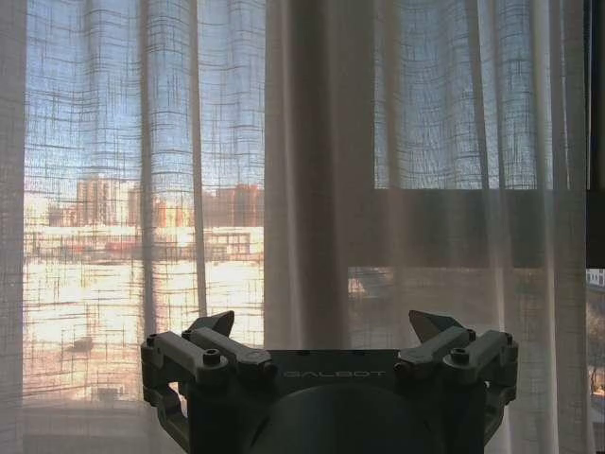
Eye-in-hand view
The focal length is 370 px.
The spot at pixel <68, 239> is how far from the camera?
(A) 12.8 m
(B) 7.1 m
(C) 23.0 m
B
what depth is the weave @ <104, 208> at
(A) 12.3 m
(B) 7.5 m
B
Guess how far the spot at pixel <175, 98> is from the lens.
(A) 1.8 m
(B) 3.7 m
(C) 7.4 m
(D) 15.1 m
C
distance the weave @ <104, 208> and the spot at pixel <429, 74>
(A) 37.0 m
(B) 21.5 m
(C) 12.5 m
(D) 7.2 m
D
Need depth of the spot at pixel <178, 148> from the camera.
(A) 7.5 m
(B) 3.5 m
A
